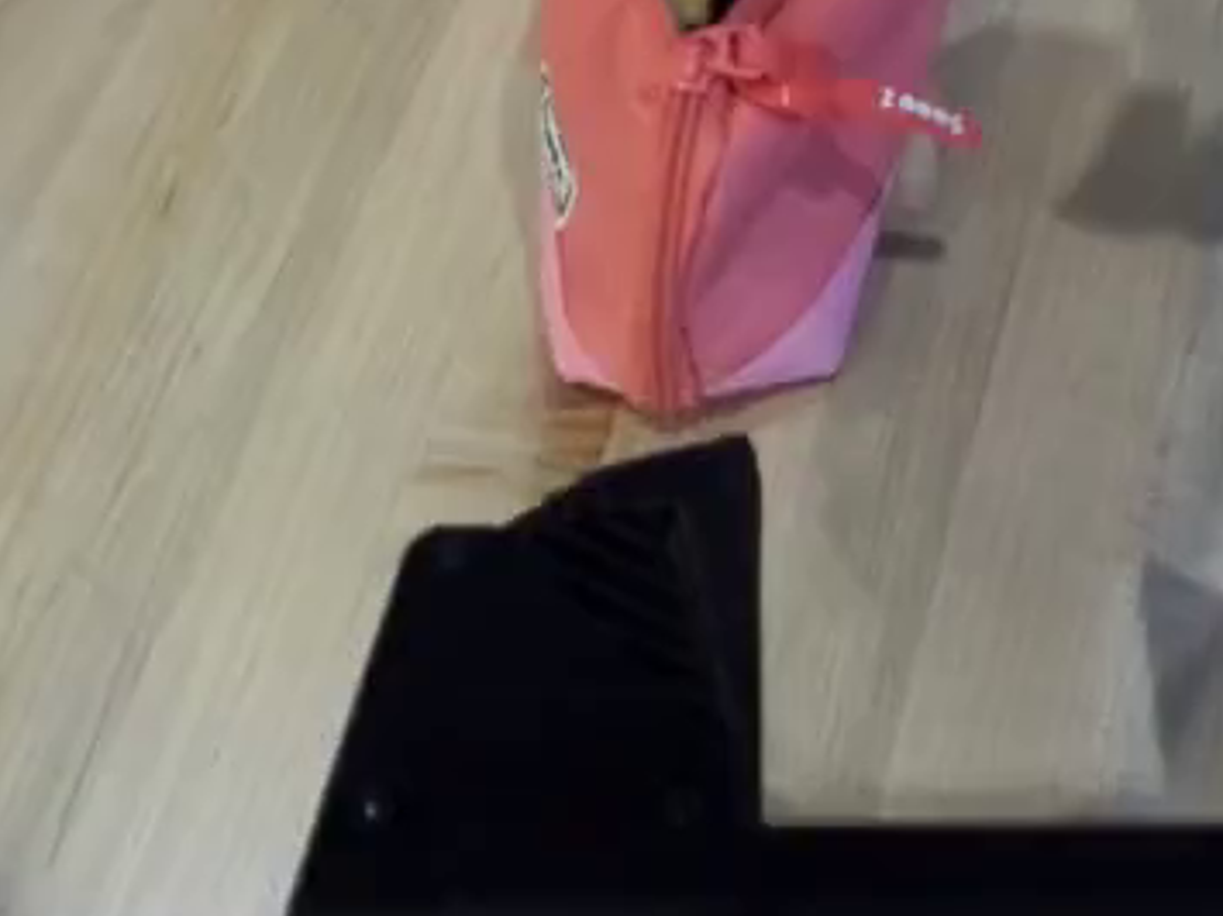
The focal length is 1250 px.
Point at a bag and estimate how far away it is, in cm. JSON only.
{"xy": [728, 129], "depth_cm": 26.9}
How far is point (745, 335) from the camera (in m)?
0.299
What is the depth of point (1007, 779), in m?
0.297
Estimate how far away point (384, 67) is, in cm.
37.4
